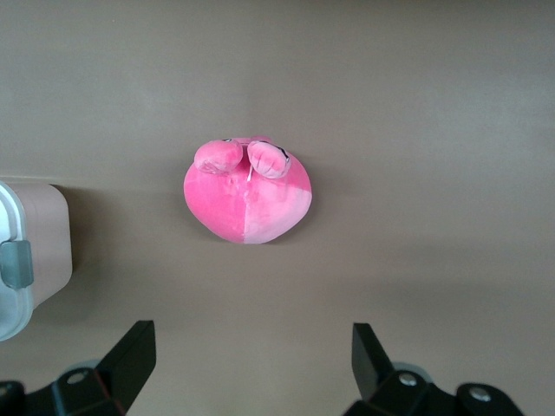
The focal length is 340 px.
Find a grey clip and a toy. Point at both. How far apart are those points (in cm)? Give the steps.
Grey clip: at (16, 264), depth ≈ 43.5 cm
Toy: at (247, 199), depth ≈ 43.4 cm
Offset across the image ≈ 31.5 cm
Depth offset = 43.5 − 43.4 = 0.1 cm
Straight-line distance = √(offset across the image² + depth offset²) = √(31.5² + 0.1²) = 31.5 cm
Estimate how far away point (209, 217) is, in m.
0.47
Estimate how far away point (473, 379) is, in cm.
60.8
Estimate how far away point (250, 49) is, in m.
0.54
